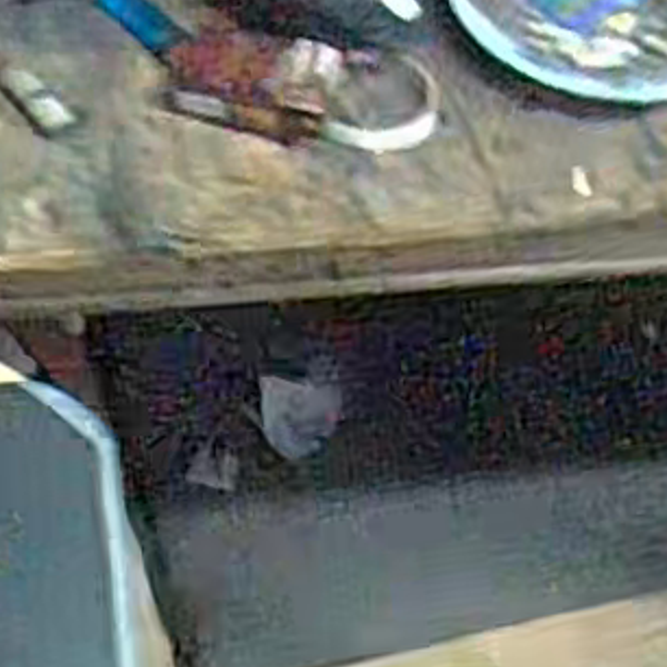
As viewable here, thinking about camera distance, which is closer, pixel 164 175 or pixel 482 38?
pixel 164 175

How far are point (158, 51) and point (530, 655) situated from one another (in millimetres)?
910

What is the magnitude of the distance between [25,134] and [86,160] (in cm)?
3.8

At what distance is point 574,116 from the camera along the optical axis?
2.654 feet

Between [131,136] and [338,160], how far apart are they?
12.3 centimetres

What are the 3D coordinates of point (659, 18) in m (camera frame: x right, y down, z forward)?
(0.208, -0.201, 0.848)

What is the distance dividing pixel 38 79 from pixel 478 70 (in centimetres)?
27.3

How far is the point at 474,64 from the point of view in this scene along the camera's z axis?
0.824m

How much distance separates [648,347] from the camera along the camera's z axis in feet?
4.101

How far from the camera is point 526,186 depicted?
775 mm

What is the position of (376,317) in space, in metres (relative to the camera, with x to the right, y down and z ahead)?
(0.041, -0.015, 1.240)

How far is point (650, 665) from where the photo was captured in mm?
1555

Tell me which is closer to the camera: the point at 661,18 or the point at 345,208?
the point at 345,208

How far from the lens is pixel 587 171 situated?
785 millimetres

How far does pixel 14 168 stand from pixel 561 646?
96.3cm

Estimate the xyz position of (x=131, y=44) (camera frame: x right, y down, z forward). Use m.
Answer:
(-0.125, -0.178, 0.798)

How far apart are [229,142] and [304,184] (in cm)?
5.0

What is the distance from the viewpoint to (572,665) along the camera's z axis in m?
1.438

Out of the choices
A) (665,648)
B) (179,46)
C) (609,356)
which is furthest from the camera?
(665,648)

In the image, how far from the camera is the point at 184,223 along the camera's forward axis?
0.707 metres

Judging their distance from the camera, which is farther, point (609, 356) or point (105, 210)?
point (609, 356)

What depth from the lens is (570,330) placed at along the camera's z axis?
1254 millimetres

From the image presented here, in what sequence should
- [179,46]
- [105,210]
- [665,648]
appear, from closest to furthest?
[105,210] → [179,46] → [665,648]
